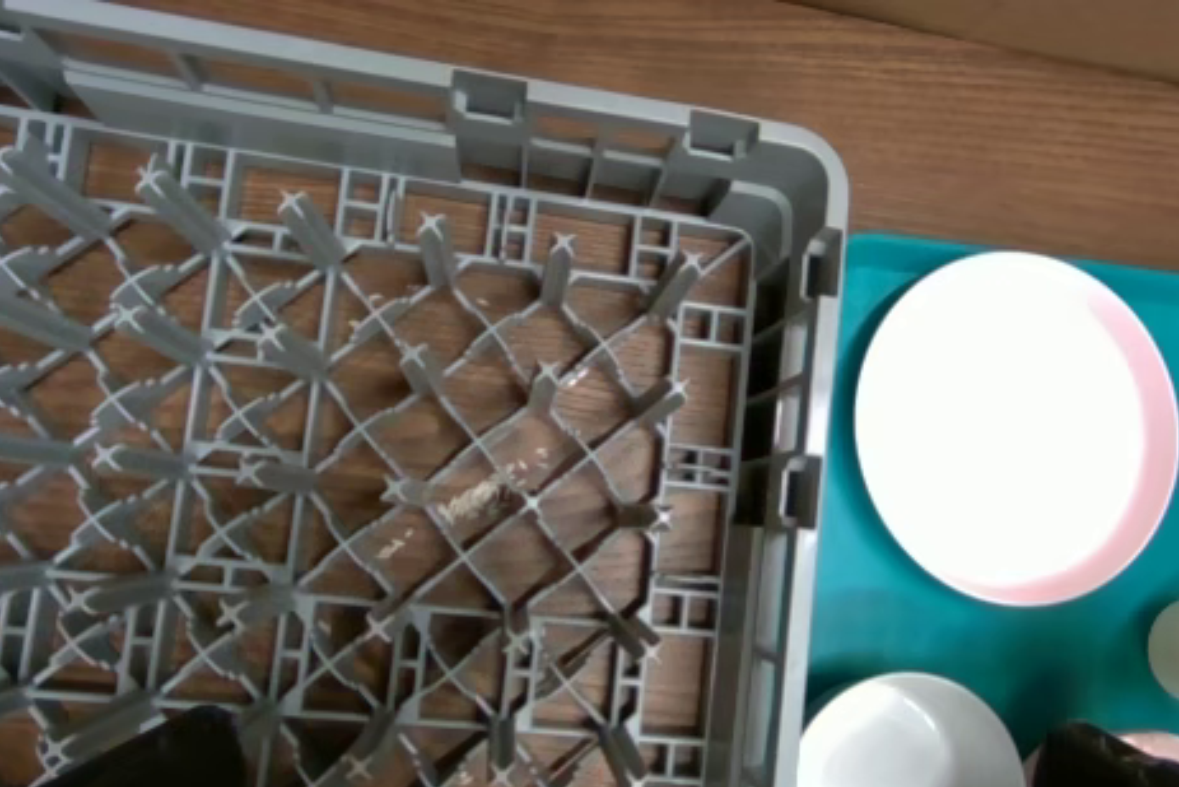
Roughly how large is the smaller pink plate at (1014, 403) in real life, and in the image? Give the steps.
True size ≈ 18.5 cm
Opposite edges: (1017, 253), (1017, 604)
Size in the image = 604 − 253 = 351 px
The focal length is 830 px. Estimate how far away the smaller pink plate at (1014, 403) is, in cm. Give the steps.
Depth = focal length × true size / size in the image = 830 × 18.5 / 351 = 43.7 cm
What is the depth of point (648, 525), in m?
0.400
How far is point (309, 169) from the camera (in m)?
0.393
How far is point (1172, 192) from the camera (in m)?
0.486
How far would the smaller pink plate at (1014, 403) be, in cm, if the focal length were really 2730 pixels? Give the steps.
Depth = focal length × true size / size in the image = 2730 × 18.5 / 351 = 143.9 cm
